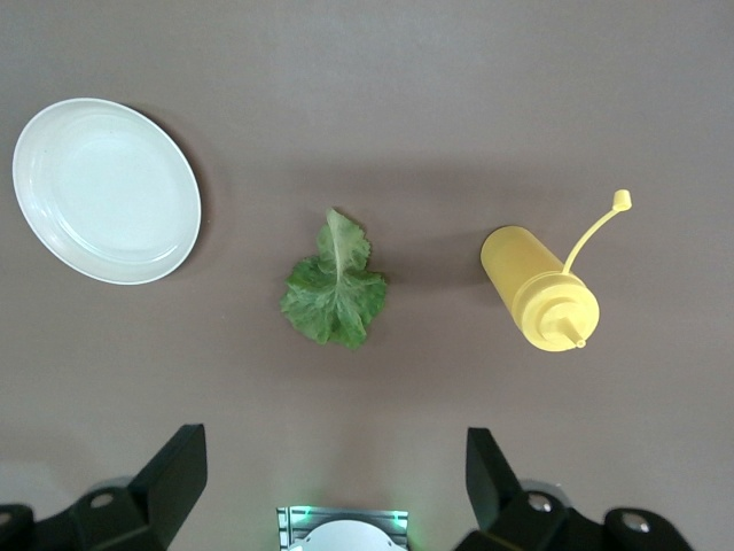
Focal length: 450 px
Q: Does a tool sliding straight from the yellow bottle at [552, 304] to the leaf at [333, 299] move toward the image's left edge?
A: Yes
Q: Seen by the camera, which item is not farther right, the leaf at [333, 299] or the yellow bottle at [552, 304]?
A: The leaf
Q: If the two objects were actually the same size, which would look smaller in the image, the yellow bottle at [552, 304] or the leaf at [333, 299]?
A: The leaf
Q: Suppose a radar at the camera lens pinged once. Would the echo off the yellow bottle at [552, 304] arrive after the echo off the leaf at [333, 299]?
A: No
